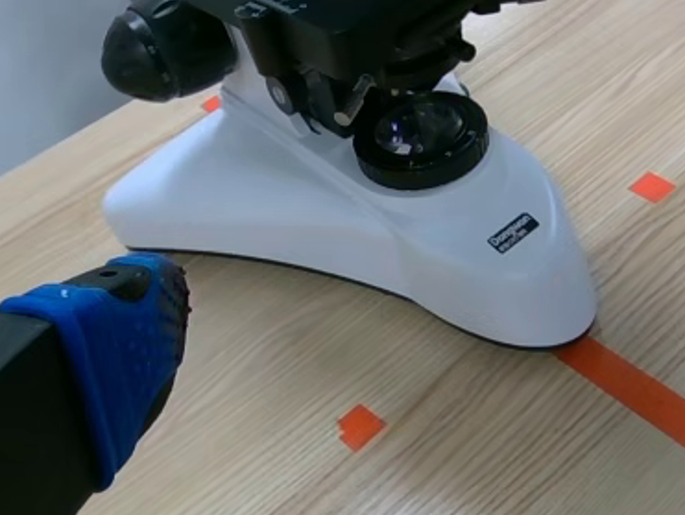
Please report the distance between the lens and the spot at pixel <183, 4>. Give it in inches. It's about 14.3 in away.
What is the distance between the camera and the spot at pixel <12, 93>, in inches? The depth is 53.7 in.
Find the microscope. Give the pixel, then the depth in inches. <344, 205>, 14.1 in
